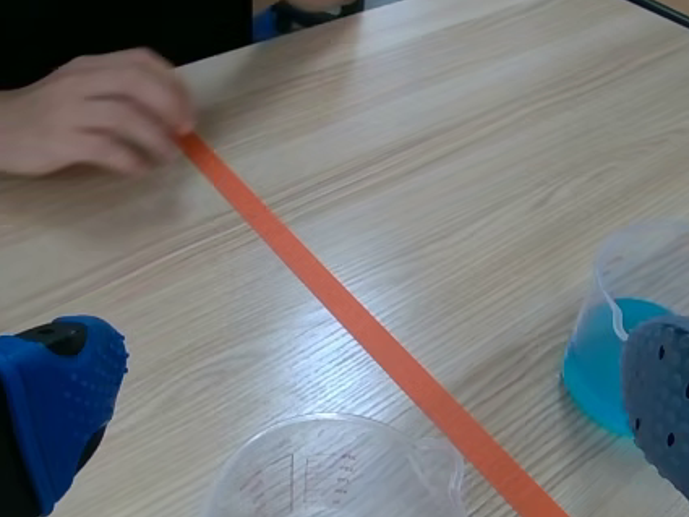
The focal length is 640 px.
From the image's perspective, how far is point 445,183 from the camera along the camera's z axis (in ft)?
1.593

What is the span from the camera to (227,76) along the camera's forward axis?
574 mm

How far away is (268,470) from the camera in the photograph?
244mm

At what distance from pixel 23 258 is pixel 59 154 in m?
0.075

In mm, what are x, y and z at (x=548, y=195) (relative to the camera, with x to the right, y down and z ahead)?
(151, -46, 483)

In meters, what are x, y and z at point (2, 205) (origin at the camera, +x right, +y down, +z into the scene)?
(-0.239, -0.037, 0.440)

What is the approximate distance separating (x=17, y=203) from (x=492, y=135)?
366mm

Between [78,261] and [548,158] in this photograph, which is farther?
[548,158]

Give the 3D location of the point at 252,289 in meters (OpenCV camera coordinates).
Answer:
(-0.058, 0.020, 0.400)

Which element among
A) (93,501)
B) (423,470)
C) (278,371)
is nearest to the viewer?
(423,470)

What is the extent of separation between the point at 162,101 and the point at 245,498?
0.294 meters

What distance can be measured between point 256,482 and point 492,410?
6.12 inches

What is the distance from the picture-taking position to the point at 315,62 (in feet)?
1.968

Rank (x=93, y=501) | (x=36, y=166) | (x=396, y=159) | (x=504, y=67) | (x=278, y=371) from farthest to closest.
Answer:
(x=504, y=67), (x=396, y=159), (x=36, y=166), (x=278, y=371), (x=93, y=501)

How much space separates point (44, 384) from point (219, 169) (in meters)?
0.408

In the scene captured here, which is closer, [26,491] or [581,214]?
[26,491]

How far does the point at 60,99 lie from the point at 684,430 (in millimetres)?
436

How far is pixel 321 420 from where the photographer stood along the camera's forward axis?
9.41 inches

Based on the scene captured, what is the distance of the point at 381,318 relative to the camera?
1.279ft

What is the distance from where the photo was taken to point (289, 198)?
0.464m

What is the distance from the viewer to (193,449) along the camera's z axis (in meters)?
0.320

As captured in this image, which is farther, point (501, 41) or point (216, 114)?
point (501, 41)

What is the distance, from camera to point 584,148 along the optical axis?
0.530 metres
